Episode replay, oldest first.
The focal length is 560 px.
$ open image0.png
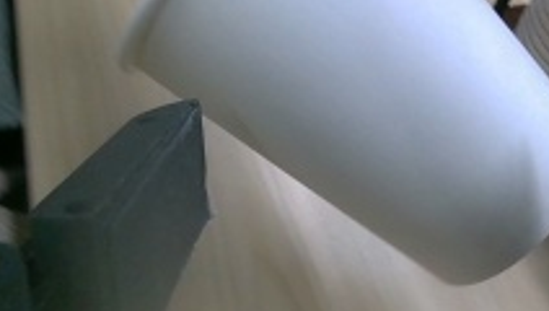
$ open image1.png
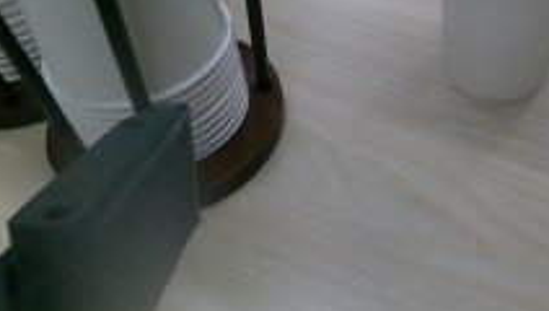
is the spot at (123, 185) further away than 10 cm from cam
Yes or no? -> no
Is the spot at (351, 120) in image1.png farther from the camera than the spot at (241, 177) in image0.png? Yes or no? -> yes
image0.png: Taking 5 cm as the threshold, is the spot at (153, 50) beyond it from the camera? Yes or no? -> yes
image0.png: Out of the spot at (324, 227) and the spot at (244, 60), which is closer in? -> the spot at (244, 60)
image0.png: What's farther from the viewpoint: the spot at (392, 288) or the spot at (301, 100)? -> the spot at (392, 288)
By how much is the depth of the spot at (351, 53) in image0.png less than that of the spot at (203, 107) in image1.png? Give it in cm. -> 12.6 cm
